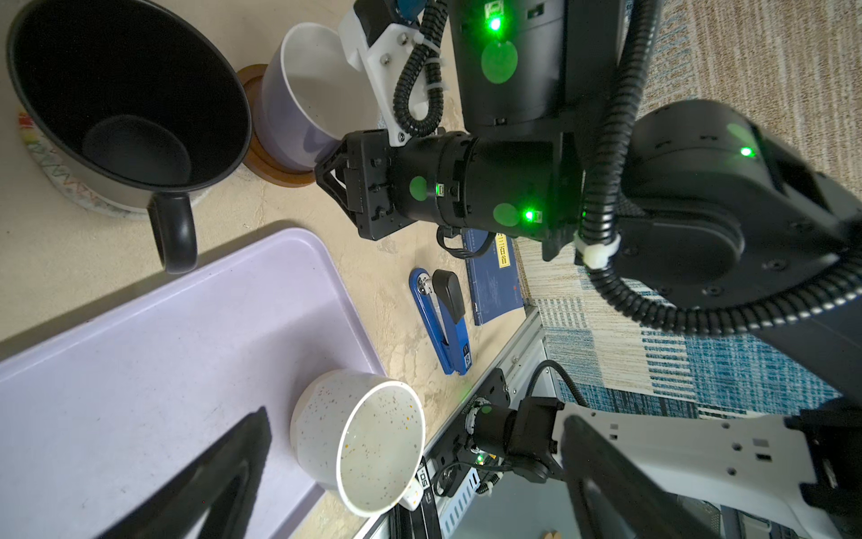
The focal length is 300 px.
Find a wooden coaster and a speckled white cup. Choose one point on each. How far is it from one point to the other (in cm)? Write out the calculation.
Wooden coaster: pixel (258, 160), depth ≈ 27.0 cm
Speckled white cup: pixel (378, 405), depth ≈ 28.1 cm
Offset across the image ≈ 23.5 cm
Depth offset = 28.1 - 27.0 = 1.1 cm
Total distance = √(offset across the image² + depth offset²) = √(23.5² + 1.1²) = 23.5 cm
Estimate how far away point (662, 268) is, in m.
0.128
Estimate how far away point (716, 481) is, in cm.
24.2
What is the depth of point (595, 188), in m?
0.118
